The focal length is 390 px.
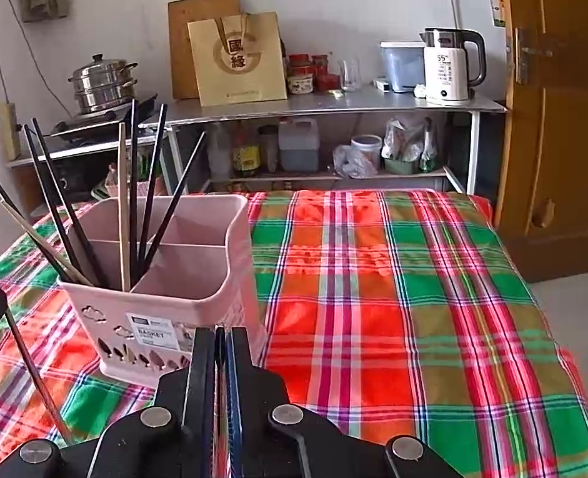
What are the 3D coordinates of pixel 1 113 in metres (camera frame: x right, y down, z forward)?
(-1.119, -0.514, 1.131)

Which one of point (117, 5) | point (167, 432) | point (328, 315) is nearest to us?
point (167, 432)

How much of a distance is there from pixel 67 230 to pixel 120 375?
14.0 cm

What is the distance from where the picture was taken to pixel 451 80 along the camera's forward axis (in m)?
1.033

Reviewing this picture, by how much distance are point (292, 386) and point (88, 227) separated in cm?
22.3

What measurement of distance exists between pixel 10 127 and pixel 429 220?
4.947 feet

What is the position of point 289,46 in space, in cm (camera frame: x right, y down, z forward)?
(0.9, -77.5, 142.6)

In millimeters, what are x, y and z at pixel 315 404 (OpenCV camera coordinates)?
(21, 128, 281)

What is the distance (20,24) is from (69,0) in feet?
0.863

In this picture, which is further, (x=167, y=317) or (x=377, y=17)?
(x=377, y=17)

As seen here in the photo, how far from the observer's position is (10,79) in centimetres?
116.3

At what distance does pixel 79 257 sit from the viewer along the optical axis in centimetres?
29.1

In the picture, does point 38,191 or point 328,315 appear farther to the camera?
point 38,191

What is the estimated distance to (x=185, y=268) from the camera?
11.18 inches

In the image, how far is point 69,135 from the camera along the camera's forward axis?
1208 millimetres

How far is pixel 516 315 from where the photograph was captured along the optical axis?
344 mm

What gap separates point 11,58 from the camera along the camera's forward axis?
114.4 cm

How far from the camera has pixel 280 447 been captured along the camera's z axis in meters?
0.074

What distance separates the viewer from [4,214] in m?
1.218

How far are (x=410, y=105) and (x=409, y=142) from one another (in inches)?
13.82

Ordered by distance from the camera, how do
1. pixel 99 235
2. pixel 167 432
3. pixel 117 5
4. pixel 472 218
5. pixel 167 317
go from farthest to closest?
1. pixel 117 5
2. pixel 472 218
3. pixel 99 235
4. pixel 167 317
5. pixel 167 432

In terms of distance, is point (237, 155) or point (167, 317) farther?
point (237, 155)

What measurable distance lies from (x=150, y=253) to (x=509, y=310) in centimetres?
35.1
